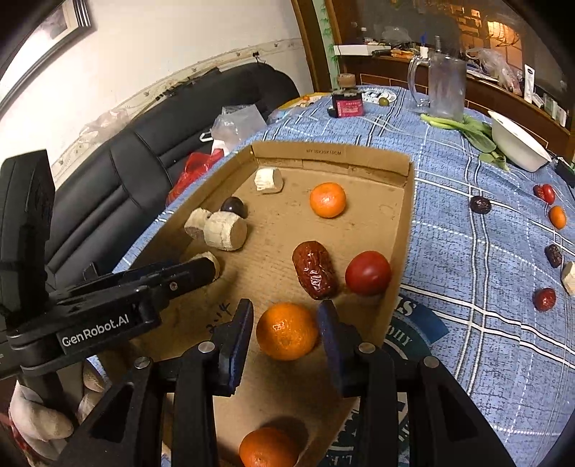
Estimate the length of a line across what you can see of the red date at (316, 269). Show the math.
Actual span ≈ 2.7 cm
Edge pixels: (297, 276), (333, 264)
Span in pixels = √((333 - 297)² + (276 - 264)²) = 38 px
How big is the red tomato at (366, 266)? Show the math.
Actual span ≈ 3.0 cm
Edge pixels: (364, 251), (372, 296)
Span in pixels = √((372 - 364)² + (296 - 251)²) = 46 px
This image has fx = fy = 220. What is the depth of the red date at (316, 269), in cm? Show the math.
Distance from the camera = focal length × actual span / span in pixels = 220 × 2.7 / 38 = 15.6 cm
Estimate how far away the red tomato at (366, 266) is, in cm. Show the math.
Distance from the camera = focal length × actual span / span in pixels = 220 × 3.0 / 46 = 14.3 cm
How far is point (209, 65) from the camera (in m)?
0.882
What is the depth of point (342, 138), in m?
0.279
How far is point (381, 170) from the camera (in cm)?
20.9
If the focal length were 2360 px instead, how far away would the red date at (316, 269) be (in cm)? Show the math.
Distance from the camera = focal length × actual span / span in pixels = 2360 × 2.7 / 38 = 167.7 cm
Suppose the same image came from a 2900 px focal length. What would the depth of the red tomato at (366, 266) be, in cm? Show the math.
Distance from the camera = focal length × actual span / span in pixels = 2900 × 3.0 / 46 = 189.1 cm
